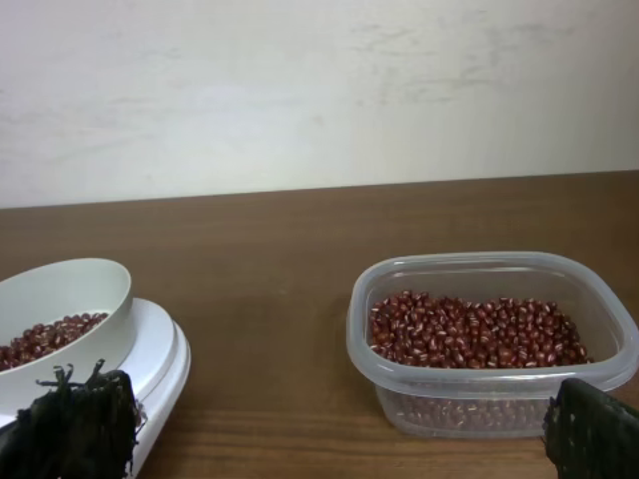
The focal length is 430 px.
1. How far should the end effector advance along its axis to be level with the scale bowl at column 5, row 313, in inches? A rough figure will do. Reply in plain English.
The forward distance from the fingertips along the tool axis to the scale bowl at column 5, row 313 is 7 inches.
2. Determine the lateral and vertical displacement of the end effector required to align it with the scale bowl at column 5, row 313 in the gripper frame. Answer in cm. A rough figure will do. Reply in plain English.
In the gripper's own frame, pointing the fingers straight at the scale bowl at column 5, row 313 calls for a shift of 25 centimeters left and 11 centimeters down.
